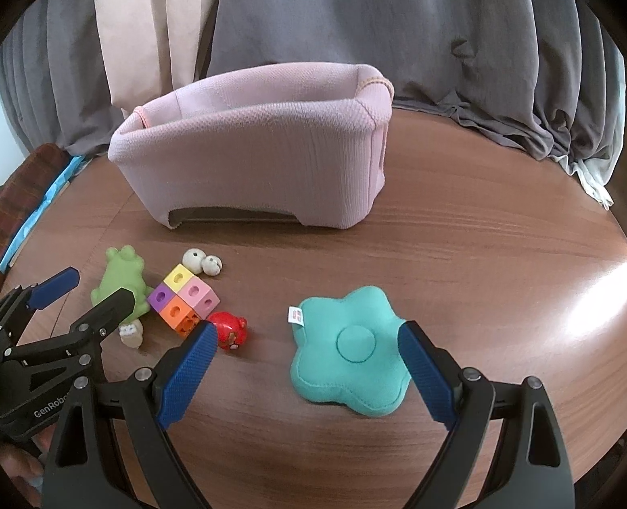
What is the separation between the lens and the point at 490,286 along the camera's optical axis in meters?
0.163

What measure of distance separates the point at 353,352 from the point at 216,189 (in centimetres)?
14.4

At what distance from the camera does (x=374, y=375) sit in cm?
11.0

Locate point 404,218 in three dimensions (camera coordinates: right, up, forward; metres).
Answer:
(0.082, 0.032, 0.212)

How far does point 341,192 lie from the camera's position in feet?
0.542

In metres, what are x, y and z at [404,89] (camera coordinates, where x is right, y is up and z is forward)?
(0.180, 0.320, 0.381)

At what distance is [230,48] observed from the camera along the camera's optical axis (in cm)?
30.5

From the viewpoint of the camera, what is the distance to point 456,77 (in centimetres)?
33.8

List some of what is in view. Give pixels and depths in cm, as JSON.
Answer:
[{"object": "teal flower cushion", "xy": [352, 349], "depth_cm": 12.1}, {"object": "red toy", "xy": [230, 333], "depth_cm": 12.4}, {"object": "pale pink knitted basket", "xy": [259, 151], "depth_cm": 13.7}, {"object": "brown woodgrain table", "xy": [477, 252], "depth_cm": 18.4}]

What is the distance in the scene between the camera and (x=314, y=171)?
150mm

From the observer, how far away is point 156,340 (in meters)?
0.148

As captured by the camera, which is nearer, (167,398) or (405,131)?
(167,398)

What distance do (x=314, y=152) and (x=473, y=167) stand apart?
263 millimetres

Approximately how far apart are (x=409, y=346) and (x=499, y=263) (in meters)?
0.149

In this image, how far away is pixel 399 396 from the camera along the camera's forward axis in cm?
10.4

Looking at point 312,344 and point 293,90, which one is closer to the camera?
point 312,344

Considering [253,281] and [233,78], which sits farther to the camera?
[233,78]

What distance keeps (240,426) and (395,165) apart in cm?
29.2
